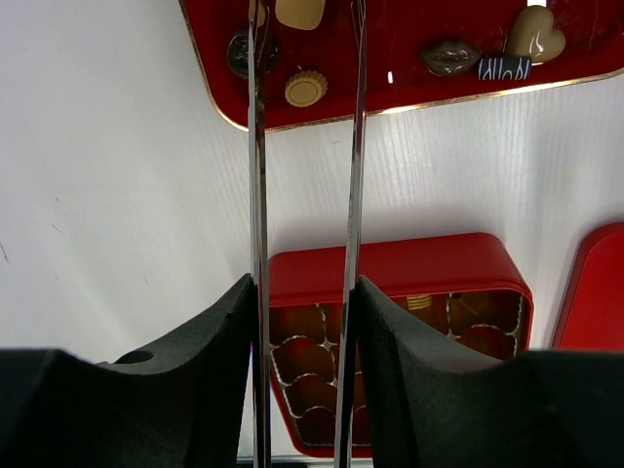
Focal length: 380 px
**Question:** Should a hand pushing the tan heart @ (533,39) toward the gripper rest on its left side, camera's view?
A. yes B. no
**Answer:** B

**Question:** If this image were spun half a turn, would the gripper appear right of the tan heart?
A. yes B. no
**Answer:** A

